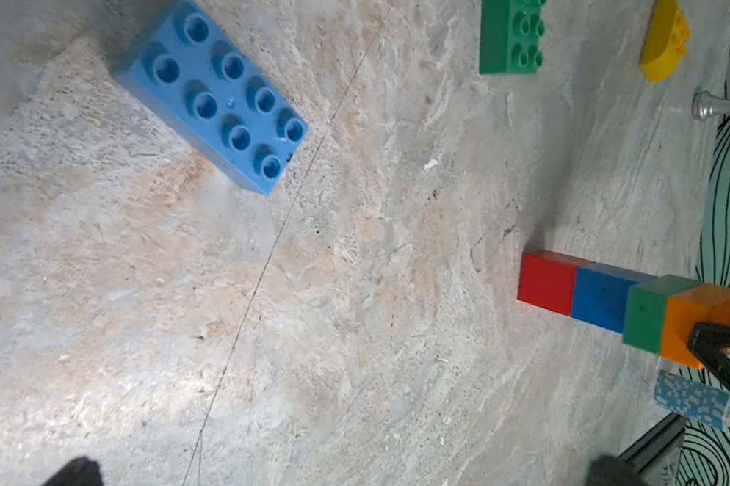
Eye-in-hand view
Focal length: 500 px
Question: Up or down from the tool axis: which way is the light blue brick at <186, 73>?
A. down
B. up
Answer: B.

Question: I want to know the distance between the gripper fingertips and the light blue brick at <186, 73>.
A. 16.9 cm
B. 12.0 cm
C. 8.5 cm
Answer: B.

